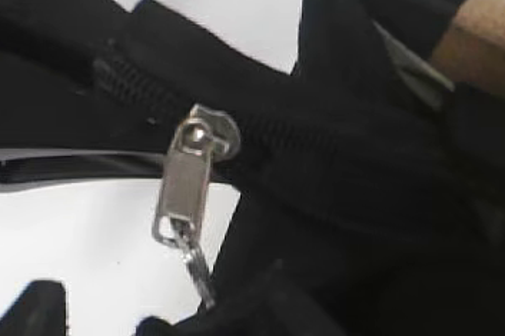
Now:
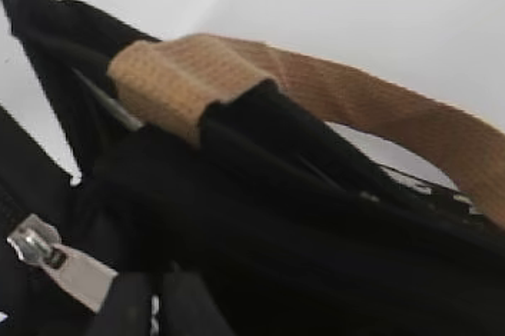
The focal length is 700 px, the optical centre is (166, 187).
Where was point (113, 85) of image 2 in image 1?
[456, 33]
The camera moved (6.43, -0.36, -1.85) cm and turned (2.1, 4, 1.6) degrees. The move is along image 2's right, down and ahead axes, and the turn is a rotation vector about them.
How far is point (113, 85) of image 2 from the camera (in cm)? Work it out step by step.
In image 1: (456, 33)
Lens distortion: small
With the camera's turn undone = (456, 33) rotated by (-2.1, -4, -1.6) degrees = (395, 56)
Disparity in x = 395 − 113 = 282 px
Pixels from centre = 395 − 166 = 229 px
Depth = (focal length × move right − pixels from centre × move ahead) ÷ disparity = (700 × 6.43 − 229 × (-1.85)) ÷ 282 = (4501 − (-423.65)) ÷ 282 = 4924.65 ÷ 282 = 17.5 cm
